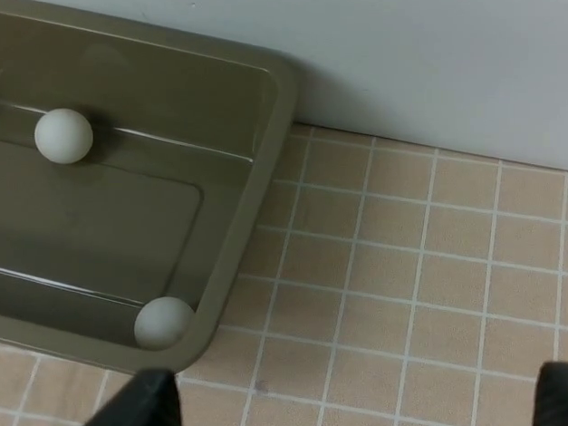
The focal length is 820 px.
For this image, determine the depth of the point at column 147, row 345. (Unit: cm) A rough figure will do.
That's 52 cm.

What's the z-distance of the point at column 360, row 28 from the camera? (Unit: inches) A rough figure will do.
I'd estimate 21 in.

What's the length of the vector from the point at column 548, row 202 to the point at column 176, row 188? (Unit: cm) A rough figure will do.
~27 cm

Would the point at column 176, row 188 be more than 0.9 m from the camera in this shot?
no

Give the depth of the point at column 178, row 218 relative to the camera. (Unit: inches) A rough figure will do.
24 in.

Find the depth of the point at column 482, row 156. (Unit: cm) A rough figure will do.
The depth is 60 cm.

